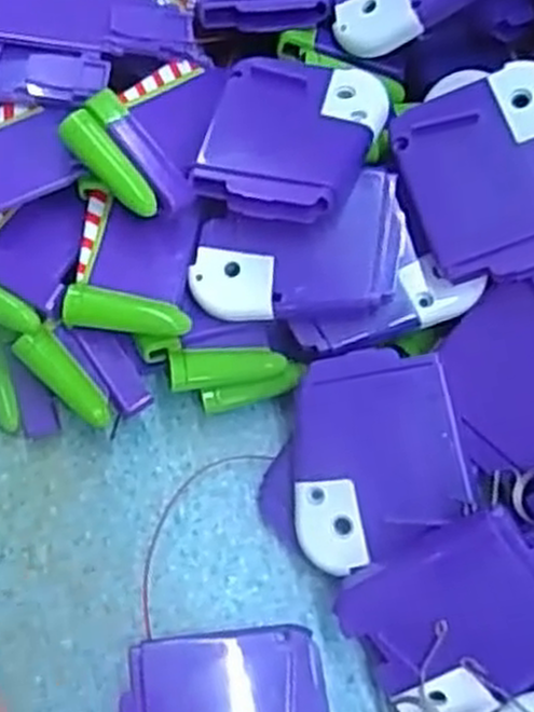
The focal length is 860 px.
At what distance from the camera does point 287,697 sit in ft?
0.87

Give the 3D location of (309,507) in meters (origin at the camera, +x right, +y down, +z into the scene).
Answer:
(0.012, 0.045, 0.264)

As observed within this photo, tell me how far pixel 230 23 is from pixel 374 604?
192 mm

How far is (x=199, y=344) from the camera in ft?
0.88

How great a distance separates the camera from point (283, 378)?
27.9 centimetres

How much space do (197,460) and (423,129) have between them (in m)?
0.13

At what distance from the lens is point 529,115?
0.845 ft

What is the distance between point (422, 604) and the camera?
24.9 cm

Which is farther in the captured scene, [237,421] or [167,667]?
[237,421]

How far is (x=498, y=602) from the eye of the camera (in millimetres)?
246

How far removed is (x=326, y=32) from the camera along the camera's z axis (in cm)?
28.7

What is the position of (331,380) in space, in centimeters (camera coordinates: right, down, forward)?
(1.9, 0.7, 26.7)

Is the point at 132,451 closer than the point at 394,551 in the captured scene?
No

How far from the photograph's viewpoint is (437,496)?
256mm

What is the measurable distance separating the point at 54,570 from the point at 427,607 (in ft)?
0.38

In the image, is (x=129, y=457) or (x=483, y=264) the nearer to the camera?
(x=483, y=264)

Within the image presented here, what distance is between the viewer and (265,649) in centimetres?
26.8

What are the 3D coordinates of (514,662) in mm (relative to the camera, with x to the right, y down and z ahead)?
(66, 83, 251)

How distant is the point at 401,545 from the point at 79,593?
0.332 feet

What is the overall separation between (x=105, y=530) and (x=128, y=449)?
0.03 metres

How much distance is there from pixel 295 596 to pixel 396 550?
4.2cm
